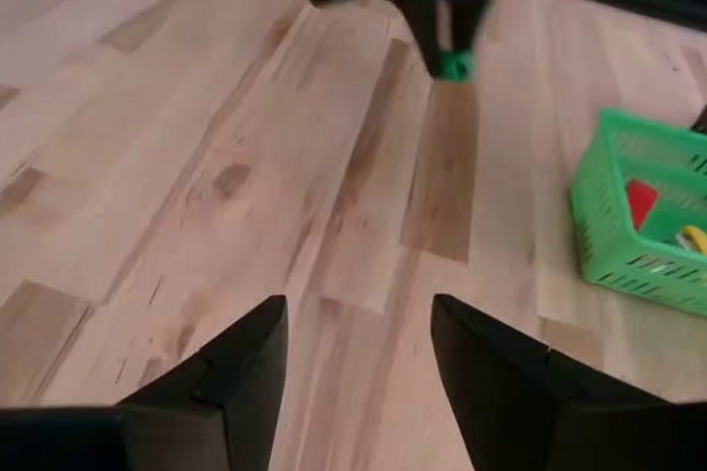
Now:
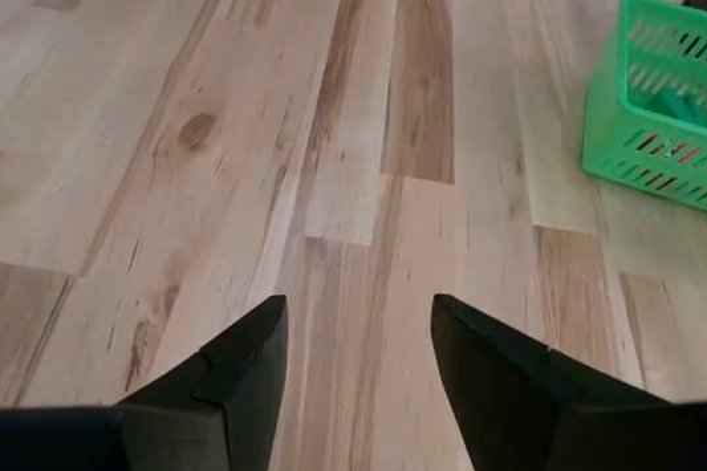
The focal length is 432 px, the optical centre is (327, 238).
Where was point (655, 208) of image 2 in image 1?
[655, 313]
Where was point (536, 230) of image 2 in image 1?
[541, 320]
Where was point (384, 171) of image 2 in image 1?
[402, 243]
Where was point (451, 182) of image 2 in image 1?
[465, 262]
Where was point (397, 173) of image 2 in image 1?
[414, 246]
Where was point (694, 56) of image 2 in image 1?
[703, 174]
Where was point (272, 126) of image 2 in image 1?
[302, 185]
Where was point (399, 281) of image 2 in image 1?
[406, 353]
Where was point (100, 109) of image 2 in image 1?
[144, 146]
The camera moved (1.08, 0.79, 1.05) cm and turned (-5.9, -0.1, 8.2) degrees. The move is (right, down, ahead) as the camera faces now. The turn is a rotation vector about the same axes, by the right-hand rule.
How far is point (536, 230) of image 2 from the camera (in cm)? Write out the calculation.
Match in image 1: (541, 320)
Lens distortion: small
Without the rotation = (541, 320) rotated by (5.9, 0.1, -8.2) degrees = (546, 244)
Disparity in y = 244 - 230 = 14 px
Pixels from centre = 244 - 238 = 6 px
Depth = (focal length * move down - pixels from centre * move ahead) / disparity = (432 * 0.79 - 6 * 1.05) / 14 = (341.28 - 6.3) / 14 = 334.98 / 14 = 23.9 cm
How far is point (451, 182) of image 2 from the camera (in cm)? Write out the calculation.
Match in image 1: (465, 262)
Lens distortion: small
Without the rotation = (465, 262) rotated by (5.9, 0.1, -8.2) degrees = (465, 198)
Disparity in y = 198 - 182 = 16 px
Pixels from centre = 198 - 238 = -40 px
Depth = (focal length * move down - pixels from centre * move ahead) / disparity = (432 * 0.79 - (-40) * 1.05) / 16 = (341.28 - (-42)) / 16 = 383.28 / 16 = 24.0 cm
